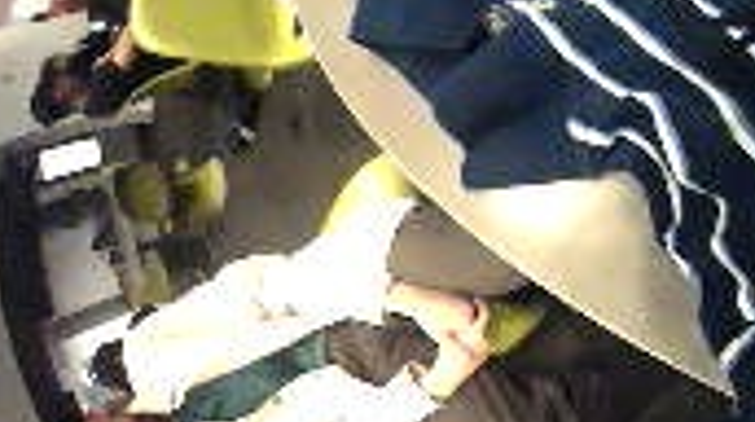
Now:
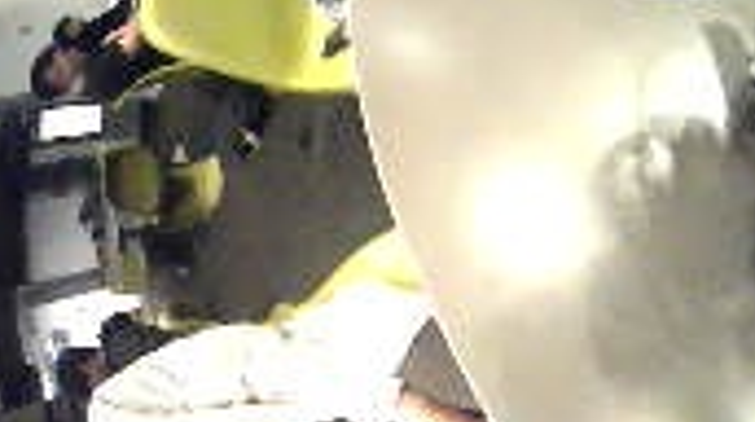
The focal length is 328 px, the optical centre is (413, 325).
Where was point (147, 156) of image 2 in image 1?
[151, 169]
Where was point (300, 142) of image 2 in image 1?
[292, 126]
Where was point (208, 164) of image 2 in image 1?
[210, 166]
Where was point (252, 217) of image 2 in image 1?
[257, 207]
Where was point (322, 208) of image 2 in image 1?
[321, 182]
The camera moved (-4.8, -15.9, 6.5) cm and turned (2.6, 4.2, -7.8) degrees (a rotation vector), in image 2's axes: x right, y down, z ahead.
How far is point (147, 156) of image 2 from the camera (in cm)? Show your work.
In image 1: (151, 169)
Lens distortion: too large to triangulate
Depth: about 167.5 cm
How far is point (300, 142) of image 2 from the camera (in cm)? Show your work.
In image 1: (292, 126)
Lens distortion: too large to triangulate
Depth: about 145.7 cm
